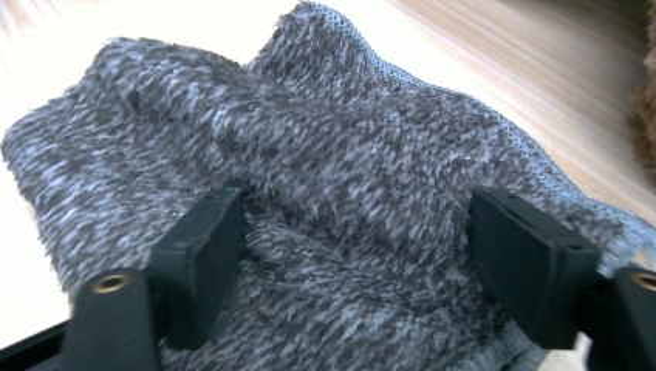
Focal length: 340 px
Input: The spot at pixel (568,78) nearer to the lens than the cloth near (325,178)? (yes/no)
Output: no
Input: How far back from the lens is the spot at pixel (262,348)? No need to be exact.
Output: around 7 cm
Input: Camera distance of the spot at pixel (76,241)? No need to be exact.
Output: around 8 cm
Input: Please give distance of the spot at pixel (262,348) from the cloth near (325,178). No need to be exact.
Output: around 4 cm
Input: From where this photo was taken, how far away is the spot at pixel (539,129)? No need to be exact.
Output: around 13 cm
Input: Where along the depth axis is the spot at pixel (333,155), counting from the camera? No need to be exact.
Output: around 9 cm
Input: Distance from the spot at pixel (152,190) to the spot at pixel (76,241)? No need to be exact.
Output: around 2 cm
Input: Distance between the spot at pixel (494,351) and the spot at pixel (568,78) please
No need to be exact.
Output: around 12 cm
